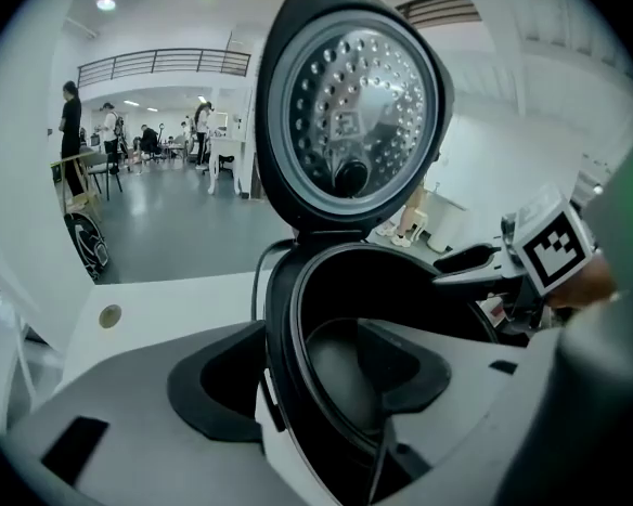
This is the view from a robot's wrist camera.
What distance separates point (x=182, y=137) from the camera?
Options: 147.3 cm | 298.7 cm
298.7 cm

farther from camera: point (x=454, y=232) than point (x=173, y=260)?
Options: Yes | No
Yes

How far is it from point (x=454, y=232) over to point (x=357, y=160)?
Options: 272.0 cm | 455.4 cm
272.0 cm

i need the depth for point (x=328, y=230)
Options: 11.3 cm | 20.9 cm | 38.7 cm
20.9 cm

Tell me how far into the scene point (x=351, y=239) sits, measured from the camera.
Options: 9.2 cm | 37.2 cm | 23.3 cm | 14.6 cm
23.3 cm

